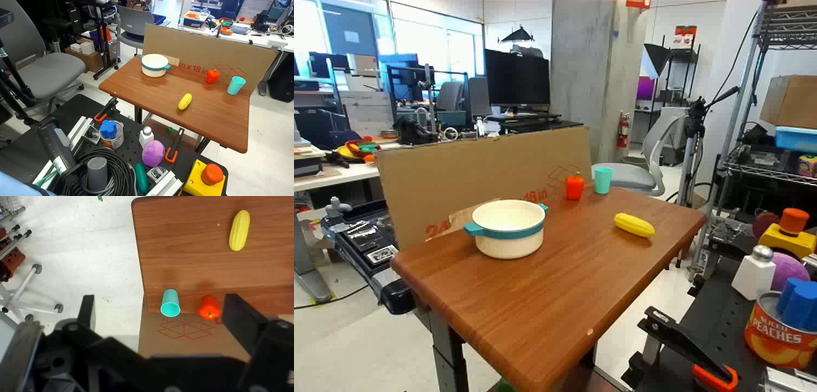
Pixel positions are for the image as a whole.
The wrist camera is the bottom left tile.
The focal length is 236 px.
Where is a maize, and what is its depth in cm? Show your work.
Pixel: (239, 230)
Endpoints: (234, 251), (244, 210)
Apparent size = √((244 − 234)² + (251 − 210)²) = 42 px
True size ≈ 9.8 cm
Distance from the camera = focal length × true size ÷ apparent size = 236 × 9.8 ÷ 42 = 55.1 cm
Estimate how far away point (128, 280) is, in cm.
168.9
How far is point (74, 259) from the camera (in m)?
1.683
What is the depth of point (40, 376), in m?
0.110
